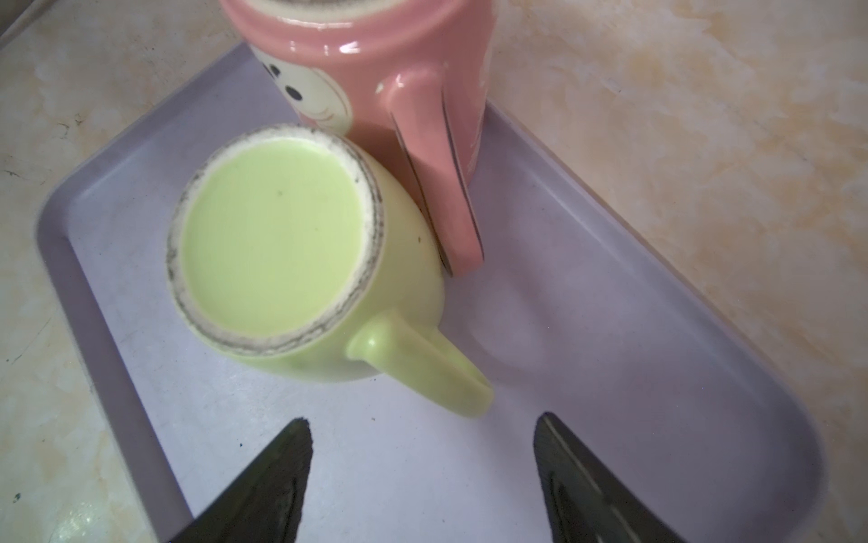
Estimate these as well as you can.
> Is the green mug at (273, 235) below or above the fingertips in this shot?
In the shot, the green mug at (273, 235) is above the fingertips.
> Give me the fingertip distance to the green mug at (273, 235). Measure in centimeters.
Measured from the fingertips, the green mug at (273, 235) is 7.1 cm away.
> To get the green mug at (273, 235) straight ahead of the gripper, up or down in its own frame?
In gripper coordinates, pointing straight at the green mug at (273, 235) requires the gripper to move up.
